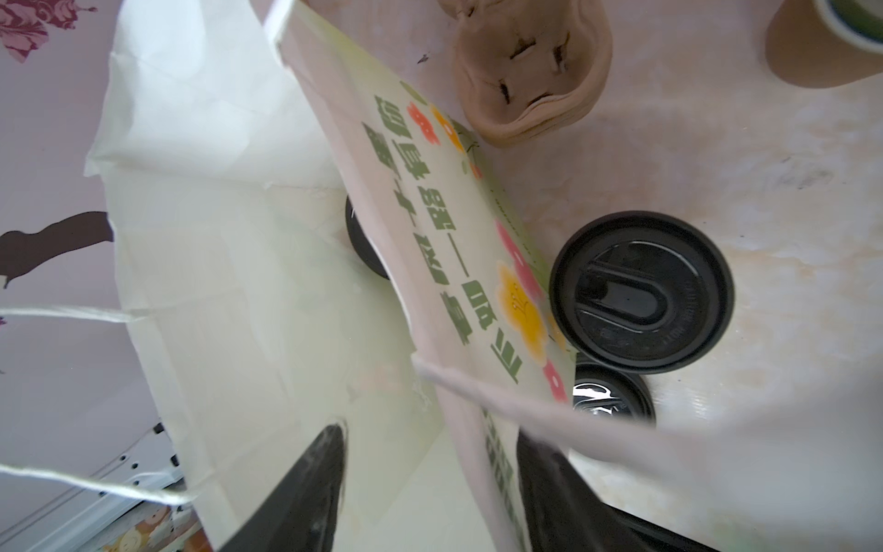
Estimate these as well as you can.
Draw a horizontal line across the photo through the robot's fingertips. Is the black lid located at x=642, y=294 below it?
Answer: no
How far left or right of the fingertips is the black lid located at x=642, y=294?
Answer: right by 4.6 in
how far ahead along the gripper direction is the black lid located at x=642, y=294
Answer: 3.1 in
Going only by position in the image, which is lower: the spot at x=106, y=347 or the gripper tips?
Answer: the gripper tips
